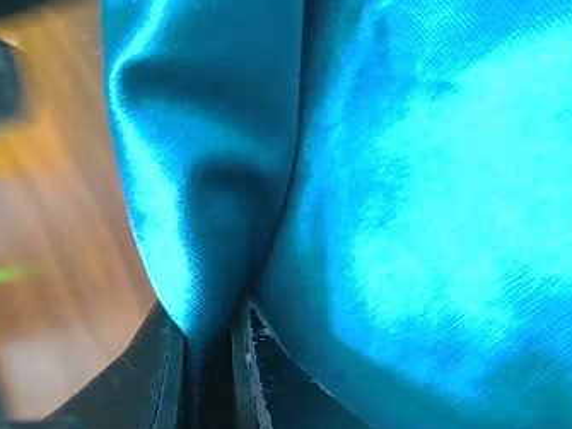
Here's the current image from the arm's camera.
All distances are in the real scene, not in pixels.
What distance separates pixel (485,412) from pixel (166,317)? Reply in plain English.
That's roughly 0.057 metres.

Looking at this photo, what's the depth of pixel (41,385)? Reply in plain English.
Close to 0.293 metres.

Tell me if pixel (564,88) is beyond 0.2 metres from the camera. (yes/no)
no

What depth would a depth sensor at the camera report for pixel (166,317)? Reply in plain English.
It's about 0.122 metres away.

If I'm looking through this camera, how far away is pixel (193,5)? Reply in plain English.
Its depth is about 0.108 metres.

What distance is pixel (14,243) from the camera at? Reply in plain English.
The camera is 0.294 metres from pixel (14,243).

